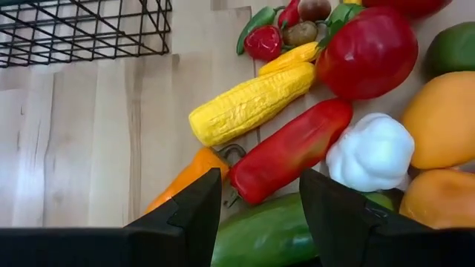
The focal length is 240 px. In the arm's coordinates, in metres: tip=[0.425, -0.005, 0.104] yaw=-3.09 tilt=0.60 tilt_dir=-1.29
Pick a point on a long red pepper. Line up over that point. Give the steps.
Long red pepper: pixel (290, 149)
Spot straight below the gripper: (269, 184)
Gap right in the picture ≈ 0.017 m
Gap up in the picture ≈ 0.026 m
Picture right, in the arm's axes = (cos(yaw), sin(yaw)) = (cos(-3.09), sin(-3.09)) = (-0.999, -0.052)
Picture up, in the arm's axes = (-sin(yaw), cos(yaw)) = (0.052, -0.999)
Move = gap right × picture right + gap up × picture up = 0.017 × (-0.999, -0.052) + 0.026 × (0.052, -0.999) = (-0.016, -0.027) m
New position = tip + move = (0.425, -0.005) + (-0.016, -0.027) = (0.409, -0.032) m
Distance to move = √((-0.016)² + (-0.027)²) = 0.031 m
Lined up to begin with (within 0.02 m)? 0.031 ≥ 0.02, so no
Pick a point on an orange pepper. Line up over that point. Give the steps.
Orange pepper: pixel (188, 176)
Spot straight below the gripper: (269, 184)
Gap right in the picture ≈ -0.067 m
Gap up in the picture ≈ 0.007 m
Picture right, in the arm's axes = (cos(yaw), sin(yaw)) = (cos(-3.09), sin(-3.09)) = (-0.999, -0.052)
Picture up, in the arm's axes = (-sin(yaw), cos(yaw)) = (0.052, -0.999)
Move = gap right × picture right + gap up × picture up = -0.067 × (-0.999, -0.052) + 0.007 × (0.052, -0.999) = (0.067, -0.004) m
New position = tip + move = (0.425, -0.005) + (0.067, -0.004) = (0.492, -0.009) m
Distance to move = √(0.067² + (-0.004)²) = 0.067 m
Lined up to begin with (within 0.02 m)? 0.067 ≥ 0.02, so no
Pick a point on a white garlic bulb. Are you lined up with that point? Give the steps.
White garlic bulb: pixel (370, 150)
Spot straight below the gripper: (269, 184)
Gap right in the picture ≈ 0.067 m
Gap up in the picture ≈ 0.020 m
Picture right, in the arm's axes = (cos(yaw), sin(yaw)) = (cos(-3.09), sin(-3.09)) = (-0.999, -0.052)
Picture up, in the arm's axes = (-sin(yaw), cos(yaw)) = (0.052, -0.999)
Move = gap right × picture right + gap up × picture up = 0.067 × (-0.999, -0.052) + 0.020 × (0.052, -0.999) = (-0.066, -0.023) m
New position = tip + move = (0.425, -0.005) + (-0.066, -0.023) = (0.359, -0.028) m
Distance to move = √((-0.066)² + (-0.023)²) = 0.070 m
Lined up (within 0.02 m)? 0.070 ≥ 0.02, so no
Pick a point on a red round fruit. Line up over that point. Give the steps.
Red round fruit: pixel (365, 51)
Spot straight below the gripper: (269, 184)
Gap right in the picture ≈ 0.068 m
Gap up in the picture ≈ 0.085 m
Picture right, in the arm's axes = (cos(yaw), sin(yaw)) = (cos(-3.09), sin(-3.09)) = (-0.999, -0.052)
Picture up, in the arm's axes = (-sin(yaw), cos(yaw)) = (0.052, -0.999)
Move = gap right × picture right + gap up × picture up = 0.068 × (-0.999, -0.052) + 0.085 × (0.052, -0.999) = (-0.064, -0.088) m
New position = tip + move = (0.425, -0.005) + (-0.064, -0.088) = (0.361, -0.093) m
Distance to move = √((-0.064)² + (-0.088)²) = 0.109 m
Lined up to begin with (within 0.02 m)? 0.109 ≥ 0.02, so no
